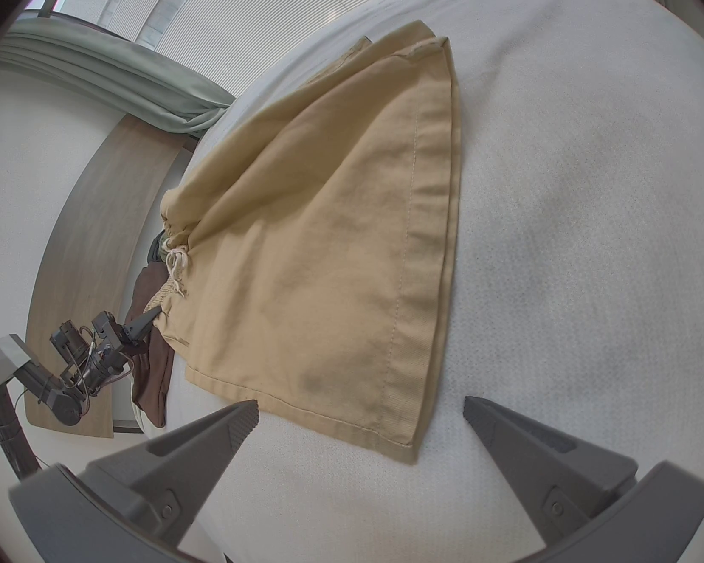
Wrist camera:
which of the surface at <474, 225> and the surface at <506, 455> does the camera see from farther away
Reply in plain English.
Out of the surface at <474, 225> and the surface at <506, 455>, the one further from the camera is the surface at <474, 225>.
camera to the surface at <420, 148> longer than camera to the surface at <312, 198>? Reply YES or NO.
NO
Give an estimate of the distance between the surface at <474, 225> and the surface at <448, 294>. (Unit: inches) Reply in plain English.
The actual distance between the surface at <474, 225> and the surface at <448, 294> is close to 1.3 in.
Tell me the distance from the camera to the surface at <466, 360>. (Unit: inches) Reply in plain English.
The camera sees the surface at <466, 360> at a depth of 3.1 in.
